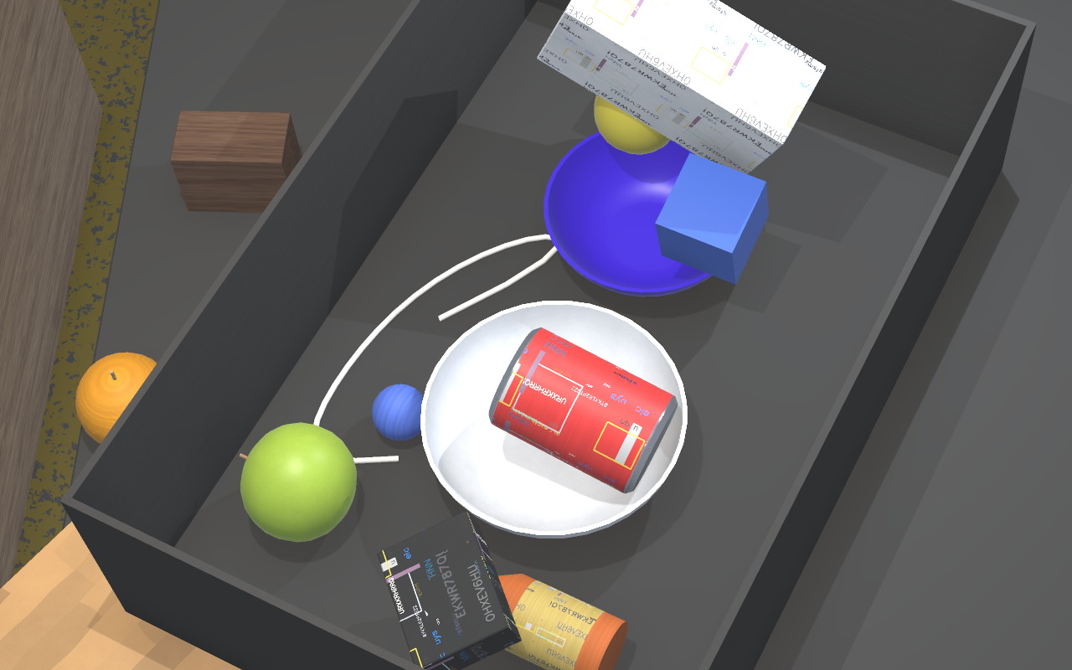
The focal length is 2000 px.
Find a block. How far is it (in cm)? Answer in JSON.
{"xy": [233, 158], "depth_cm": 148.1}
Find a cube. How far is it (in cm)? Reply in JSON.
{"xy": [713, 218], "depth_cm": 137.5}
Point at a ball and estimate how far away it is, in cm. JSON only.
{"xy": [398, 412], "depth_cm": 139.1}
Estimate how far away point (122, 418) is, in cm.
125.1
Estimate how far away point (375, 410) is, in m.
1.400
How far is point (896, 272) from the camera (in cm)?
146.9
